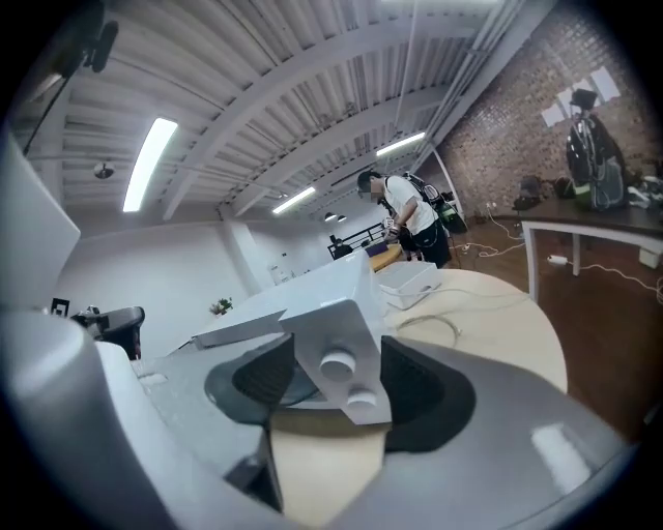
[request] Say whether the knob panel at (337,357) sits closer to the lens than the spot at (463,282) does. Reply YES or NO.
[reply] YES
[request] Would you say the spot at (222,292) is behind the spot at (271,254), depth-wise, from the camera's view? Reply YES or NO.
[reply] NO
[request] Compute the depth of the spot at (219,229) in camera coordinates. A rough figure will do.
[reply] Approximately 9 feet
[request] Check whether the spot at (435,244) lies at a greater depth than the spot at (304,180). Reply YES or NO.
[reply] NO
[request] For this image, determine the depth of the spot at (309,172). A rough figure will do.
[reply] Approximately 12 feet
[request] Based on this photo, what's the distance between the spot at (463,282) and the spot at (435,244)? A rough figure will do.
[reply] Approximately 3 feet
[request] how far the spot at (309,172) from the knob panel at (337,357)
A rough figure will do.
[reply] Approximately 14 feet
